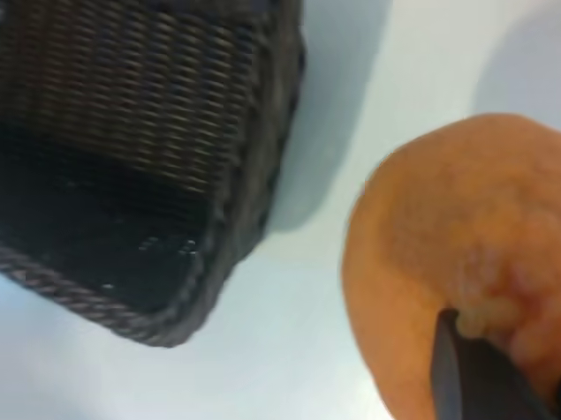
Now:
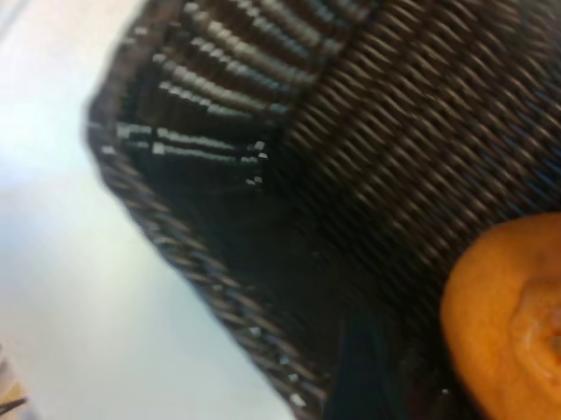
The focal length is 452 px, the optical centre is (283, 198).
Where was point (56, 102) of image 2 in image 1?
out of view
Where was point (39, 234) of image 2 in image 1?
out of view
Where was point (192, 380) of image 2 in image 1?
[35, 325]
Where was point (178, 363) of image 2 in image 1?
[23, 319]
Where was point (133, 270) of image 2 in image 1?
out of view
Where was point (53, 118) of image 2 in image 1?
out of view
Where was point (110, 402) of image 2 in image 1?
out of view
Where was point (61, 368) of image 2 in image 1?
out of view
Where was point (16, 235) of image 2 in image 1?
out of view
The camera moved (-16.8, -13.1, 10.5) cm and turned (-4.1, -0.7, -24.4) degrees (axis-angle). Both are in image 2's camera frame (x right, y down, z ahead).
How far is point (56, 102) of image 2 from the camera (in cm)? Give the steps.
In image 1: out of view, so can't triangulate
Depth by eye: about 33.9 cm
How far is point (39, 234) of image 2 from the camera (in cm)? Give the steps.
In image 1: out of view, so can't triangulate
Depth by eye: about 34.2 cm
